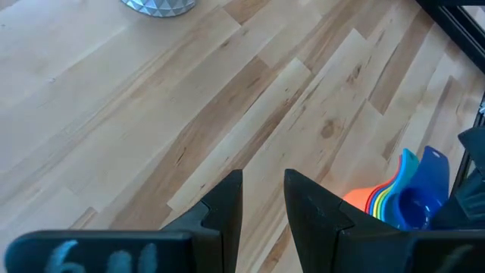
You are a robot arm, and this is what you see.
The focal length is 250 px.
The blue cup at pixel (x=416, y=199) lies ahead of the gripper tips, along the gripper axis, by 6.2 in.
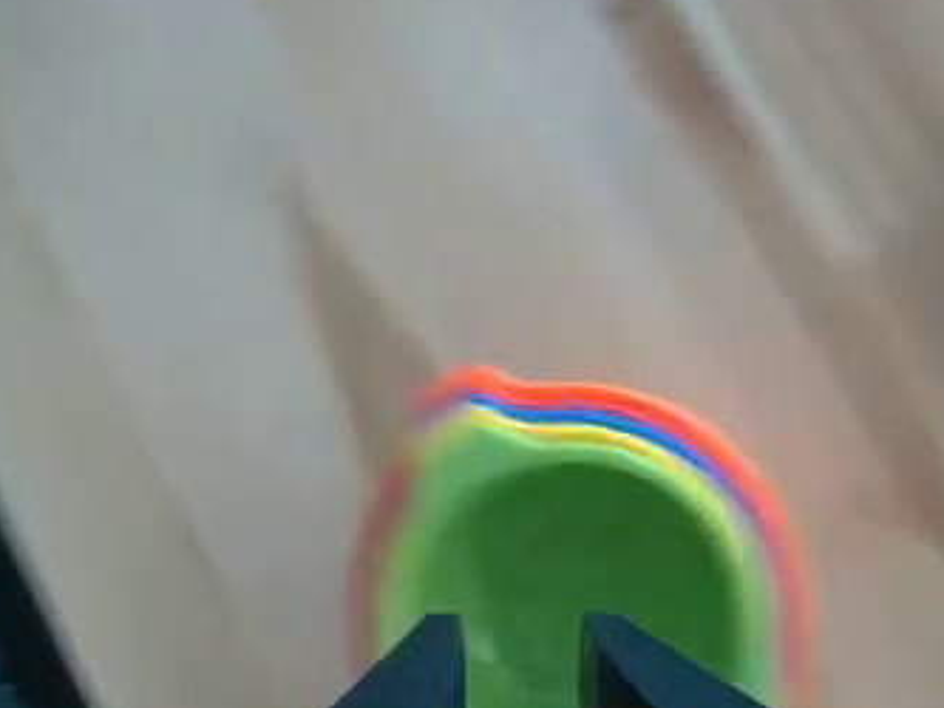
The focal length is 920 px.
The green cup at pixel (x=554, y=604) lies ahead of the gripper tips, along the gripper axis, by 2.3 in.
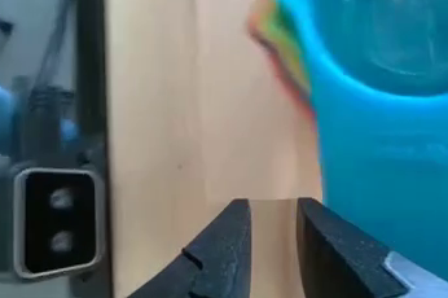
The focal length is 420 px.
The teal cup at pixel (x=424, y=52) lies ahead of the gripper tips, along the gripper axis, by 0.7 in.
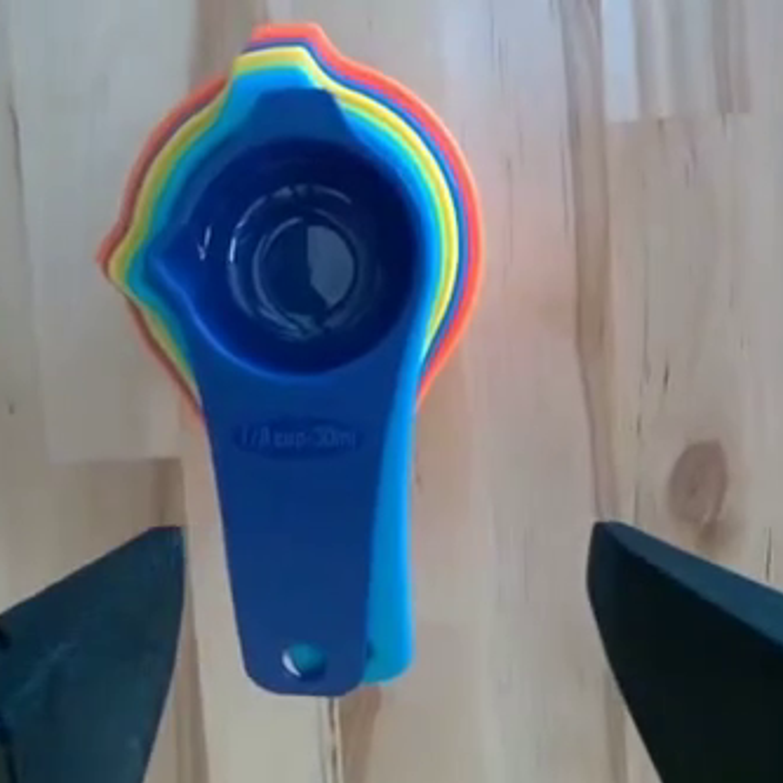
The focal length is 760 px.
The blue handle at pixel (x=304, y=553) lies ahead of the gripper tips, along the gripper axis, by 2.1 in.
